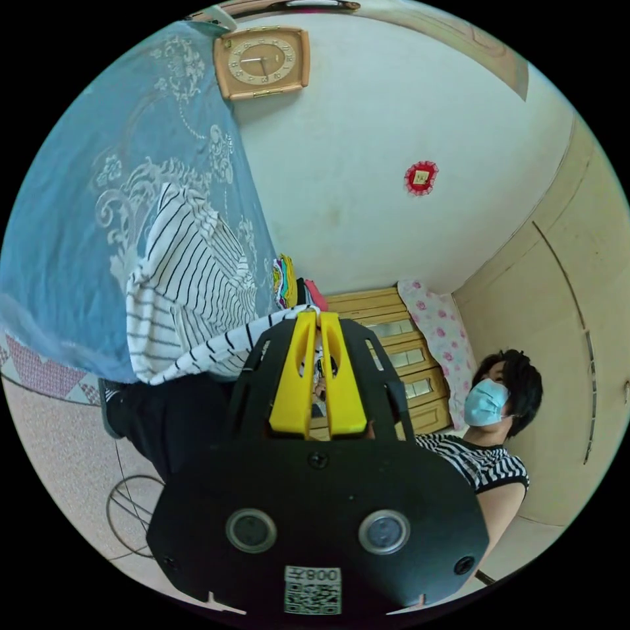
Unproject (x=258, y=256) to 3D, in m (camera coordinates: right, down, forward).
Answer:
(-0.363, -0.378, 1.124)

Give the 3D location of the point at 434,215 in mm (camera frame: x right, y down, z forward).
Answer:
(1195, -1003, 1465)

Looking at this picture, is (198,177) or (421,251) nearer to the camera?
(198,177)

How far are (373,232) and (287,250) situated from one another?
34.32 inches

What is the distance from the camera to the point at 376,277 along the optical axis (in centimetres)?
243.1

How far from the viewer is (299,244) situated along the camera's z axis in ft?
5.644

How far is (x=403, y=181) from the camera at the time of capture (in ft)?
3.765

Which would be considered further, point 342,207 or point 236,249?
point 342,207

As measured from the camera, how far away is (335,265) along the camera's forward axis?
2.085 m

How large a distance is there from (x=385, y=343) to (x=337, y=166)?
2.071 meters

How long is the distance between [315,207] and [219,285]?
1160 mm

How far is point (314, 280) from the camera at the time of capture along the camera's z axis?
231.0cm

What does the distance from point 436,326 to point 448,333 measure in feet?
0.722

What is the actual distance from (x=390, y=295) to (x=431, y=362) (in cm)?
113.6

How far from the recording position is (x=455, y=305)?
10.434 feet

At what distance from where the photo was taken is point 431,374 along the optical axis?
84.39 inches

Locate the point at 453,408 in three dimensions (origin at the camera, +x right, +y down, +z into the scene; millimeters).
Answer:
(1819, 1224, 1823)

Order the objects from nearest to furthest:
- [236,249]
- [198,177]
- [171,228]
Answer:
1. [171,228]
2. [198,177]
3. [236,249]

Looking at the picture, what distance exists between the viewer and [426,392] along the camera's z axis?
2.059 m

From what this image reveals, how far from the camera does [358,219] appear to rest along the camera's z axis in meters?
1.509

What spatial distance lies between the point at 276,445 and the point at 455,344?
2970 mm

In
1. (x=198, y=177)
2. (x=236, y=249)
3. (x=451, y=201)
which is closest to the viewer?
(x=198, y=177)

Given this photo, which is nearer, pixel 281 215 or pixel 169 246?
pixel 169 246
